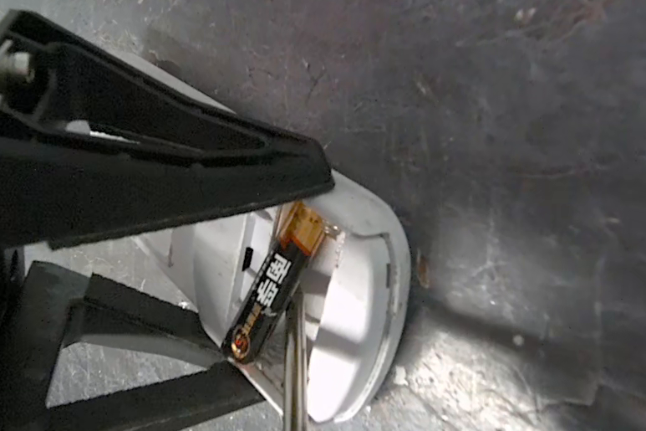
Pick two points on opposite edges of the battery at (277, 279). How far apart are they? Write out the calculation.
True size ≈ 4.3 cm
Edge pixels: (236, 361), (312, 210)
Size in the image = √((312 - 236)² + (361 - 210)²) = 169 px
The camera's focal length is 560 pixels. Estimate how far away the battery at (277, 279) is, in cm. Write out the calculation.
Distance = focal length × true size / size in the image = 560 × 4.3 / 169 = 14.2 cm
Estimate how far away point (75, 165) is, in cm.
9.6
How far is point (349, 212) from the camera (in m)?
0.125
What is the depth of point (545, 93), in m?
0.104
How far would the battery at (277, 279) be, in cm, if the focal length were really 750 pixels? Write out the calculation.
Distance = focal length × true size / size in the image = 750 × 4.3 / 169 = 19.1 cm
